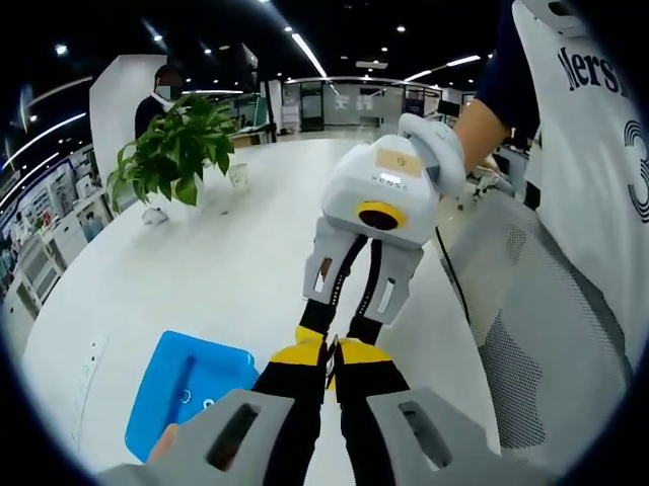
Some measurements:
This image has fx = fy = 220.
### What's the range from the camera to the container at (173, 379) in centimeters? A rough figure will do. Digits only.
16

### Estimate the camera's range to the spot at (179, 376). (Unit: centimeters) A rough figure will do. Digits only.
17

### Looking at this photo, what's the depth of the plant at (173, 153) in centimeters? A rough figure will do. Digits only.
32

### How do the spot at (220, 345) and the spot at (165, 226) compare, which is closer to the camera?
spot at (220, 345)

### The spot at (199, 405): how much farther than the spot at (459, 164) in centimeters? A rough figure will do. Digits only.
5

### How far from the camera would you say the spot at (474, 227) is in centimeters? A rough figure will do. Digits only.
29

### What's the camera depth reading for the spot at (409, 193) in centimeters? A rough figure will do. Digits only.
10

